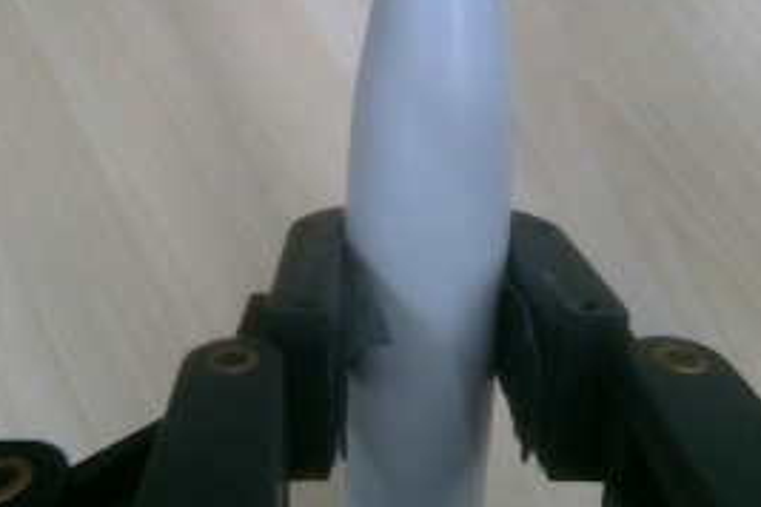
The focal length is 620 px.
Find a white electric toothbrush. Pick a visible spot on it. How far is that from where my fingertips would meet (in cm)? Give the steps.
Where the fingertips would meet: at (409, 263), depth ≈ 11.2 cm
White electric toothbrush: at (431, 229), depth ≈ 8.6 cm
Forward = object depth - fingertip depth = 8.6 - 11.2 = -2.6 cm
Right of the fingertips ≈ 0.1 cm
Down from the fingertips ≈ -0.7 cm
Total distance = sqrt(forward^2 + right^2 + down^2) = sqrt((-2.6)^2 + 0.1^2 + (-0.7)^2) = 2.7 cm
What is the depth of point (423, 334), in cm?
8.9
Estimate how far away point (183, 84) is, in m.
0.20
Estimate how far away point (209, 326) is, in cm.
18.3
